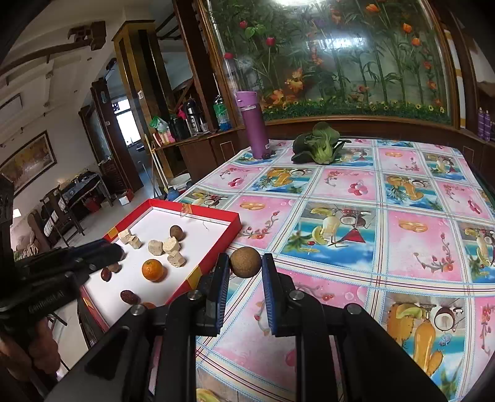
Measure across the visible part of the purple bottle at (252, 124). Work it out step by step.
Actual size ~ 5.8 cm
Edge pixels: (245, 127), (264, 121)
Size in the image = sqrt((264 - 245)**2 + (127 - 121)**2) = 20 px
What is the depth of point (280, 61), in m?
1.03
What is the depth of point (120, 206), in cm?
285.7
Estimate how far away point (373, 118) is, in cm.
90.4
